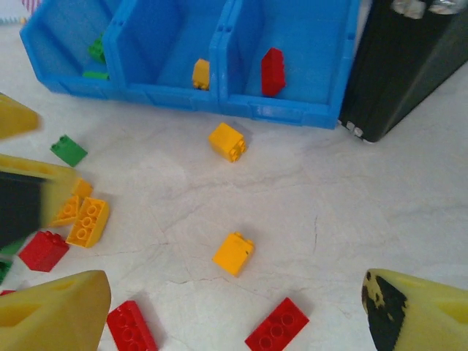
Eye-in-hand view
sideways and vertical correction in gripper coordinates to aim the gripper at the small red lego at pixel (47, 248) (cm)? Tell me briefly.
Move the gripper 23.2 cm left and 16.6 cm down.
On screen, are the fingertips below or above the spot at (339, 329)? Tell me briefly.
In the photo, the fingertips are above the spot at (339, 329).
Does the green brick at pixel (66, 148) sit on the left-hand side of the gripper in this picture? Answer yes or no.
yes
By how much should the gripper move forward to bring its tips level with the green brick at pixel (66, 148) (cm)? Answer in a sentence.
Projected onto the approach axis, the distance from the fingertips to the green brick at pixel (66, 148) comes to 33.0 cm.
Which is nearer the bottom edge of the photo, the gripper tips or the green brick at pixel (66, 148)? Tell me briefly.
The gripper tips are closer to the bottom edge than the green brick at pixel (66, 148).
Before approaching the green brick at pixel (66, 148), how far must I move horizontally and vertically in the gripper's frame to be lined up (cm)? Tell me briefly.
You'd move 24.8 cm left and 7.7 cm down.
